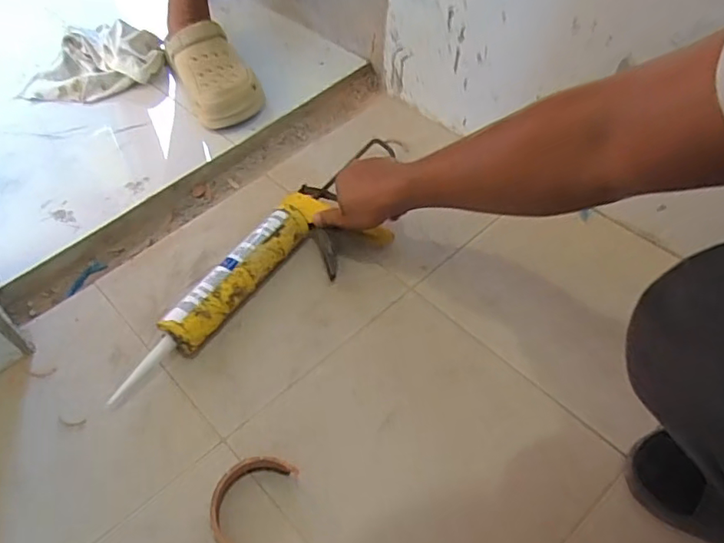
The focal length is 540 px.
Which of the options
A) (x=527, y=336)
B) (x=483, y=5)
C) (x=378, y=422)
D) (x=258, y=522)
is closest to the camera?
(x=258, y=522)

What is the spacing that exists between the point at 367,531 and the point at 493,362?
0.246m

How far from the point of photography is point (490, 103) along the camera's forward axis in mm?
842

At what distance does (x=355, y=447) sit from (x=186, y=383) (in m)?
0.208

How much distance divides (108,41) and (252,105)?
29.1 cm

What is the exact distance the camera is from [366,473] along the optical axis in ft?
1.828

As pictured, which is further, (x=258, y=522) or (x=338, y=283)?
(x=338, y=283)

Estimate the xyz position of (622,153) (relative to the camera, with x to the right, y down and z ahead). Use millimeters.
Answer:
(178, -80, 408)

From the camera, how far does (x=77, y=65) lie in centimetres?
90.6

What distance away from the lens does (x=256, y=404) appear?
1.945ft

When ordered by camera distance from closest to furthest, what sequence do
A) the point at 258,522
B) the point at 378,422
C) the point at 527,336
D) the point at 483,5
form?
the point at 258,522 < the point at 378,422 < the point at 527,336 < the point at 483,5

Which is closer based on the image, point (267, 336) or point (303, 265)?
point (267, 336)

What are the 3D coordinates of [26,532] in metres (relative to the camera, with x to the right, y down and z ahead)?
(-0.332, 0.259, 0.484)

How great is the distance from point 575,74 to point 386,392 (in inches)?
17.71

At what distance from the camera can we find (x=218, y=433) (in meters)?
0.570

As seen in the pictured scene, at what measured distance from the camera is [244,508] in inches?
20.94

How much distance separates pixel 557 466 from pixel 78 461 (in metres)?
0.501

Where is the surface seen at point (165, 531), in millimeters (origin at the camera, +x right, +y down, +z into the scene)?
(-195, 259, 501)

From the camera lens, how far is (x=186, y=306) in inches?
24.20

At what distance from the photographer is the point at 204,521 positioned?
0.511m

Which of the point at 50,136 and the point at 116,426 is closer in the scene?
the point at 116,426

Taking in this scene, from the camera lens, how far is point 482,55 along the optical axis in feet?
2.561

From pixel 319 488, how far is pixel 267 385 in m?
0.133
